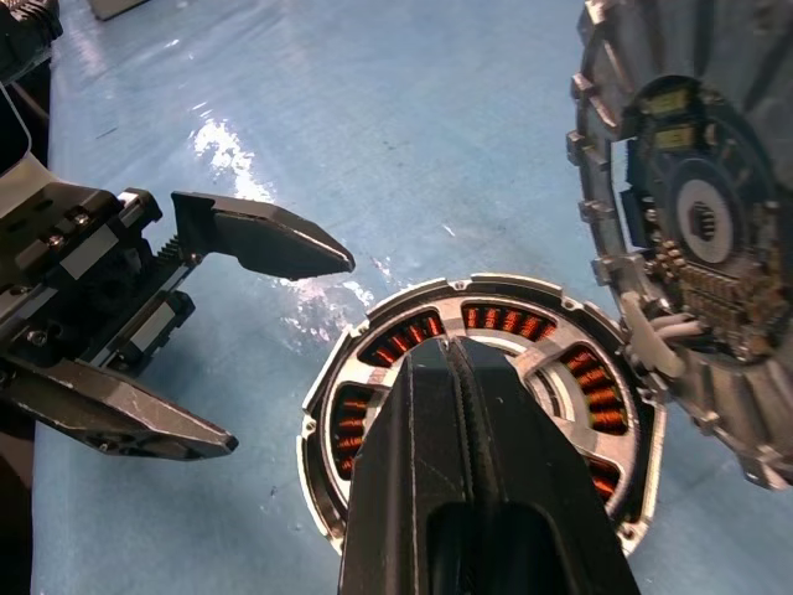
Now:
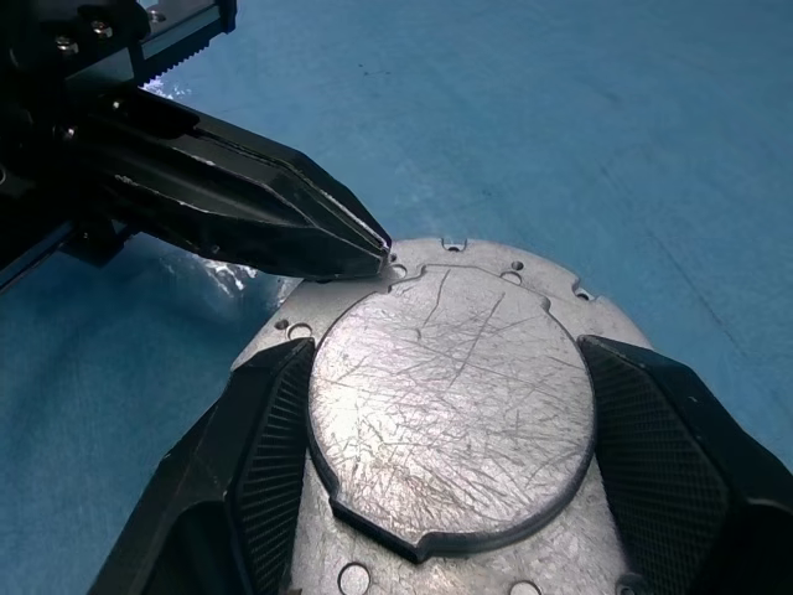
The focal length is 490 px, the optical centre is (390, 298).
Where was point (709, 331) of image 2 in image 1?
hidden
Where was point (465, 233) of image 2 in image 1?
[484, 268]
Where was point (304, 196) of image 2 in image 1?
moved
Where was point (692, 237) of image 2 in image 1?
hidden
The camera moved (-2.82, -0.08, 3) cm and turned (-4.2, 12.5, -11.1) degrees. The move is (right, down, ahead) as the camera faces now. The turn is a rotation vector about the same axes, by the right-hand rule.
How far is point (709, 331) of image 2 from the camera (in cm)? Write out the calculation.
Same point in image 1: hidden, so can't triangulate
Depth by eye ~ 15.0 cm
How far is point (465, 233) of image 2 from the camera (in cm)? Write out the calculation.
Same point in image 1: (484, 268)
Lens distortion: small
Without the rotation = (484, 268) rotated by (4.2, -12.5, 11.1) degrees = (384, 241)
Disparity in x = 384 - 465 = -81 px
Pixels from centre = 384 - 390 = -6 px
Depth = (focal length * move right - pixels from centre * move ahead) / disparity = (490 * (-2.82) - (-6) * 3) / (-81) = (-1381.8 - (-18)) / (-81) = -1363.8 / (-81) = 16.8 cm
